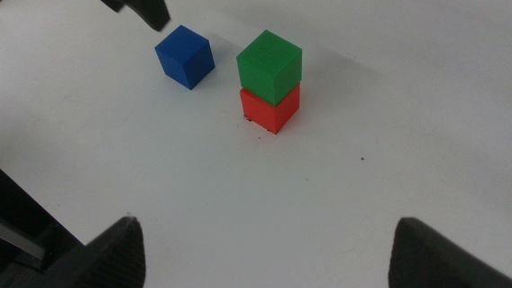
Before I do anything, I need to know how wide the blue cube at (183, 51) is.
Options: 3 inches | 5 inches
3 inches
